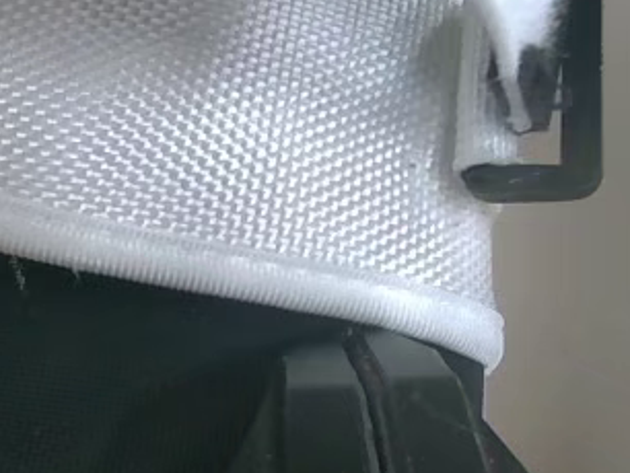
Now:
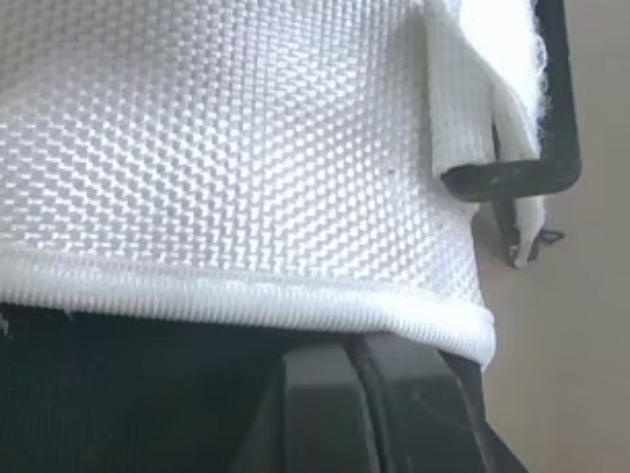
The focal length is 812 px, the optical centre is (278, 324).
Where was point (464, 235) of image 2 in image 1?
[481, 235]
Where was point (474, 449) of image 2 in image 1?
on the gripper
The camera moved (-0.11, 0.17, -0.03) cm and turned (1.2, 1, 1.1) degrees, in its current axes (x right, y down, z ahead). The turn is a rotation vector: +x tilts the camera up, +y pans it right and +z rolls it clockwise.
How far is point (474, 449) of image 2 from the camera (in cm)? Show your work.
Match in image 1: it moves with the camera, so can't triangulate
Depth by eye ≈ 6.6 cm
